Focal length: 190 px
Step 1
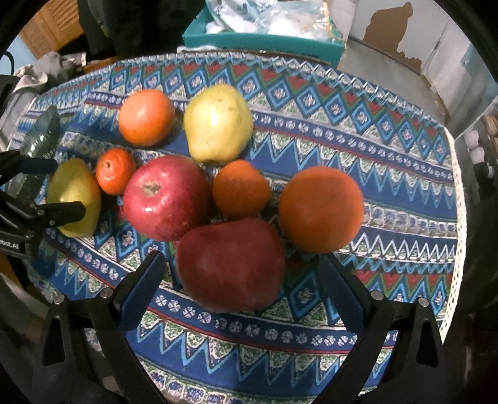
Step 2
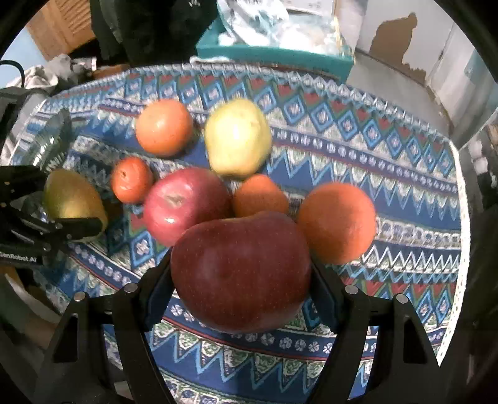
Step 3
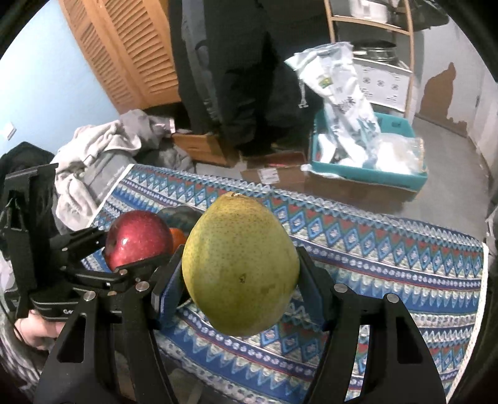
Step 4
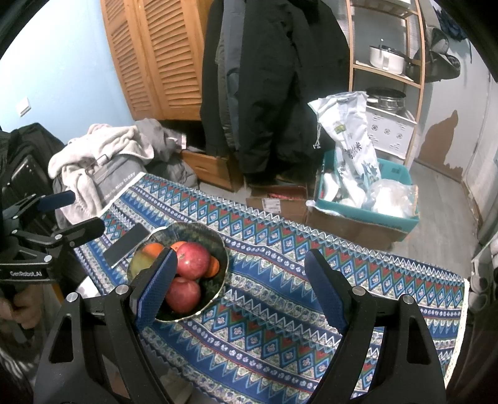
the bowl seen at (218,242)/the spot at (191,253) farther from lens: The bowl seen at (218,242).
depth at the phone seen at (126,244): 0.470 m.
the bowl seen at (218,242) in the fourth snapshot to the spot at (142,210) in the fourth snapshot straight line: 0.321 m.
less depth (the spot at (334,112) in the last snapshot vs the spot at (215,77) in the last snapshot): The spot at (334,112) in the last snapshot.
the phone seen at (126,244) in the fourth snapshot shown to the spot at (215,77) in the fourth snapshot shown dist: 0.603 m.
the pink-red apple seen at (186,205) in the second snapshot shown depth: 0.129 m.
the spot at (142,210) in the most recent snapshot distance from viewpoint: 0.564 m.
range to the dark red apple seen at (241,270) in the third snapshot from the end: 0.073 m.
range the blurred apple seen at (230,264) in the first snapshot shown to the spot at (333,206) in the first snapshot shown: 0.074 m.
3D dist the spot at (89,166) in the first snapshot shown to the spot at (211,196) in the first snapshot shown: 0.177 m.
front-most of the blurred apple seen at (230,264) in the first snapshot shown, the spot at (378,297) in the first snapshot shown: The spot at (378,297) in the first snapshot shown.
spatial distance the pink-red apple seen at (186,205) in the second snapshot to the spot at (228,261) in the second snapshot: 0.068 m.
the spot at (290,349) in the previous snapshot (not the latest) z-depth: 0.234 m.
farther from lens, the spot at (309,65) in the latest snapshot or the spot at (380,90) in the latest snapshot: The spot at (380,90) in the latest snapshot.
